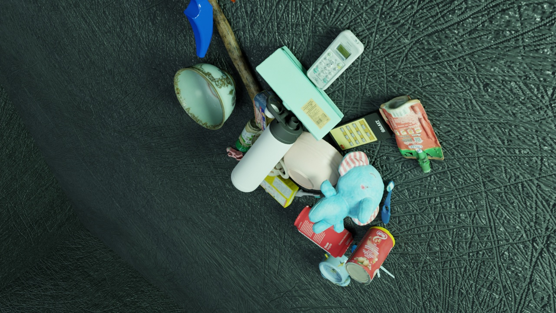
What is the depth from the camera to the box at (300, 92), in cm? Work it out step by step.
Edge pixels: (268, 56), (330, 130)
Actual span across the line of sight ≈ 19.0 cm
Apparent span = √((330 − 268)² + (130 − 56)²) = 97 px
Focal length ≈ 400 px
Distance from the camera = focal length × actual span / apparent span = 400 × 19.0 / 97 = 78.4 cm
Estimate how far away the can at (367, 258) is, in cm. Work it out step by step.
Edge pixels: (370, 227), (369, 283)
Actual span across the line of sight ≈ 12.6 cm
Apparent span = √((370 − 369)² + (283 − 227)²) = 56 px
Distance from the camera = focal length × actual span / apparent span = 400 × 12.6 / 56 = 90.0 cm
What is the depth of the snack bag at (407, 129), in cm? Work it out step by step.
Edge pixels: (393, 98), (430, 171)
Actual span across the line of sight ≈ 14.4 cm
Apparent span = √((430 − 393)² + (171 − 98)²) = 82 px
Distance from the camera = focal length × actual span / apparent span = 400 × 14.4 / 82 = 70.2 cm
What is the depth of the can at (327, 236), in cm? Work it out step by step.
Edge pixels: (298, 214), (347, 249)
Actual span across the line of sight ≈ 15.3 cm
Apparent span = √((347 − 298)² + (249 − 214)²) = 60 px
Distance from the camera = focal length × actual span / apparent span = 400 × 15.3 / 60 = 102.0 cm
